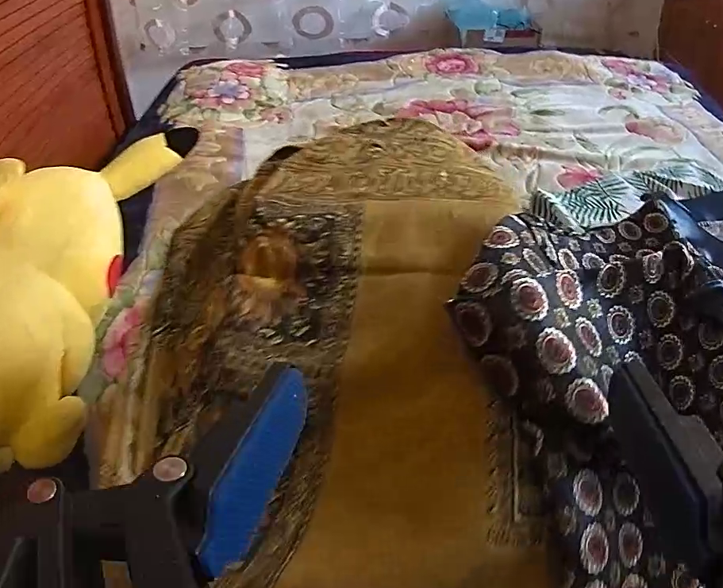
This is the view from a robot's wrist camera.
Where in the image do you see the folded mustard-gold patterned cloth, and how far from the camera (in millimeters)?
[388, 349], 184 mm
At which pixel can you see the floral quilt, and how far away, in millimeters?
[509, 110], 980 mm
